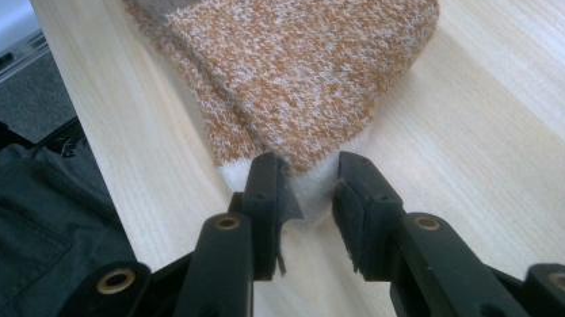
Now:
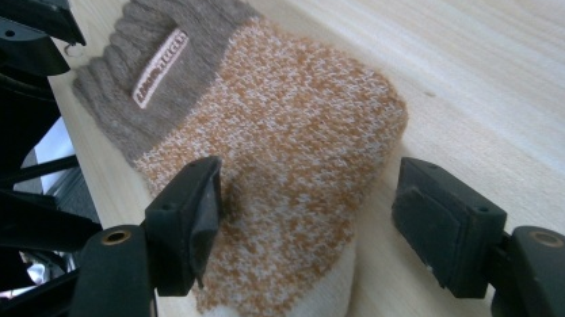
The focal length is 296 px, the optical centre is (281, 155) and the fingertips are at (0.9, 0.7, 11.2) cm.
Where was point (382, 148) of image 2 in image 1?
[415, 43]
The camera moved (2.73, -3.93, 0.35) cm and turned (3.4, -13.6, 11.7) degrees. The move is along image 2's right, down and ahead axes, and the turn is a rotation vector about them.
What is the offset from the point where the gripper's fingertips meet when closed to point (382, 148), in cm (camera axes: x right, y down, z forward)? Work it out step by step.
Same point in image 1: (415, 43)
Lens distortion: small
With the camera's turn undone = (415, 43) rotated by (-3.4, 13.6, -11.7) degrees = (478, 13)
Shift in y = 13 - 148 = -135 px
Pixels from centre = 13 - 155 = -142 px
Depth = (focal length * move down - pixels from centre * move ahead) / shift = (296 * (-3.93) - (-142) * 0.35) / (-135) = (-1163.28 - (-49.7)) / (-135) = -1113.58 / (-135) = 8.2 cm
Right of the camera = (x - centre x) * depth / focal length = (382 - 281) * 8.2 / 296 = 2.8 cm
Down from the camera = (y - centre y) * depth / focal length = (148 - 155) * 8.2 / 296 = -0.2 cm
Offset = (right, down, depth) - fingertips = (2.8, -0.2, 8.2) - (0.9, 0.7, 11.2) = (1.9, -0.9, -3.0) cm
Between the fingers? maybe
